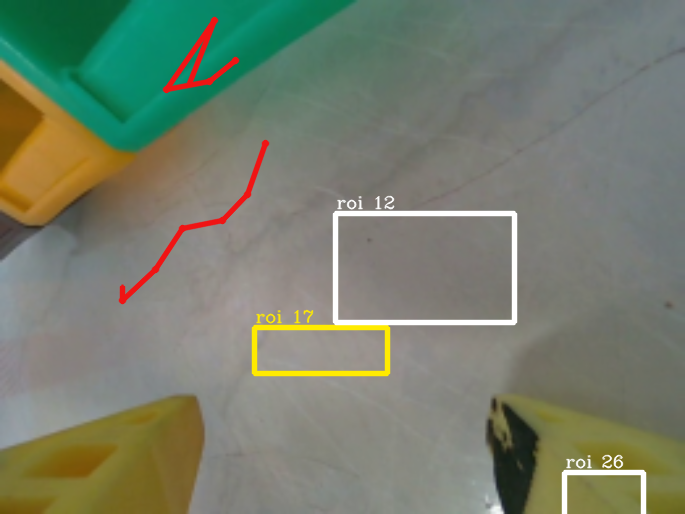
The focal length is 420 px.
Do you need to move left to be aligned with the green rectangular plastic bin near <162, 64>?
Yes.
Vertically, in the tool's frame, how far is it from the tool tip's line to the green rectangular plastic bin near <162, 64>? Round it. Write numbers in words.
Three inches up.
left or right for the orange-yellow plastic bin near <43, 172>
Left.
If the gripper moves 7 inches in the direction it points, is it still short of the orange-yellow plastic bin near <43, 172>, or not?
No.
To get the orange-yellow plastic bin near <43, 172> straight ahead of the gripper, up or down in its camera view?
Up.
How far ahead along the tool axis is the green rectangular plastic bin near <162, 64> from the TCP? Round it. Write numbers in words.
Two inches.
